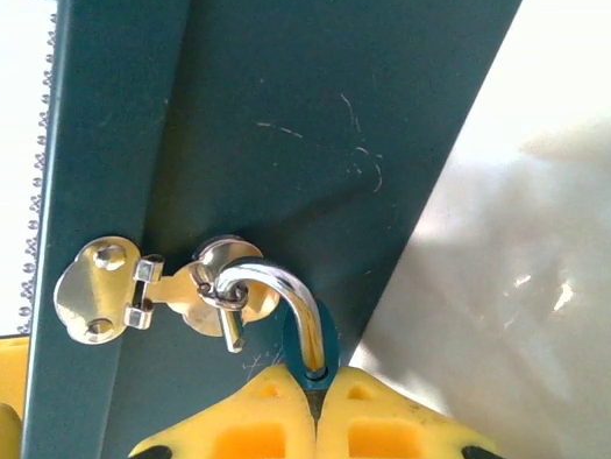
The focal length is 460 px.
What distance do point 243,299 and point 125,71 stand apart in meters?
0.046

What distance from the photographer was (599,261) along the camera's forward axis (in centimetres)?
6.9

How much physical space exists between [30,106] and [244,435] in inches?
28.12

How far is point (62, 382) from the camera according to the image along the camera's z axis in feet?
0.292

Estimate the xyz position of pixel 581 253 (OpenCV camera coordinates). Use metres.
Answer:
(0.044, 0.004, 0.072)

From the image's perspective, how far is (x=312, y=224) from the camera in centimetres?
9.7

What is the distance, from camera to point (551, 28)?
79mm

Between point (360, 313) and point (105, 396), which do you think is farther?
point (360, 313)

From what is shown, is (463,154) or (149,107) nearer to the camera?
(149,107)

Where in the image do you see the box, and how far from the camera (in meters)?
(293, 90), 0.079 meters

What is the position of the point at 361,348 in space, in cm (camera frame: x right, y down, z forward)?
(1.5, 3.2, 12.2)

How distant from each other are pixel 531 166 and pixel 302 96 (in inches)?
1.69

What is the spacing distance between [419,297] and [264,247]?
1.48 inches

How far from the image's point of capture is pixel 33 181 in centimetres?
64.4

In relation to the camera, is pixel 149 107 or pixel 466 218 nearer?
pixel 149 107

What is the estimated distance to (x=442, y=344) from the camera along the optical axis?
9.7 centimetres

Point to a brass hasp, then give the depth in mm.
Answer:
(107, 288), 80 mm

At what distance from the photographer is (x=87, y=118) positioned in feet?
0.215

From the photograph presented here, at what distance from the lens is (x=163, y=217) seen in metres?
0.081

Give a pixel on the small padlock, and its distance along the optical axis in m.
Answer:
[293, 290], 0.087 m
